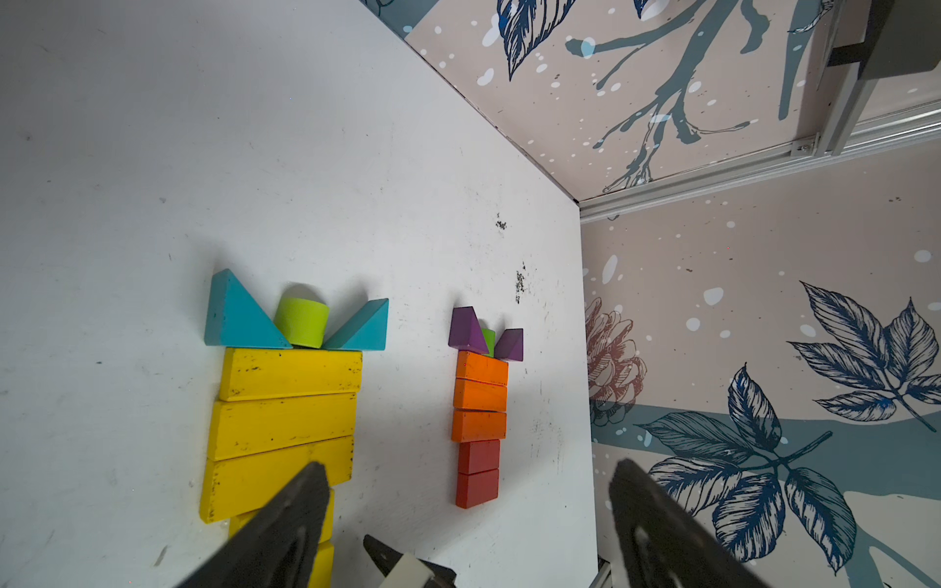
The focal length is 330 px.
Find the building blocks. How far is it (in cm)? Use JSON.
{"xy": [287, 374], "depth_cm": 22.1}
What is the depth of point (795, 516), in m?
0.516
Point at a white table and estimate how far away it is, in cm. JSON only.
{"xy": [153, 153], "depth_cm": 19.1}
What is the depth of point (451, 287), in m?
0.387
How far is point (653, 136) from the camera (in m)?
0.585
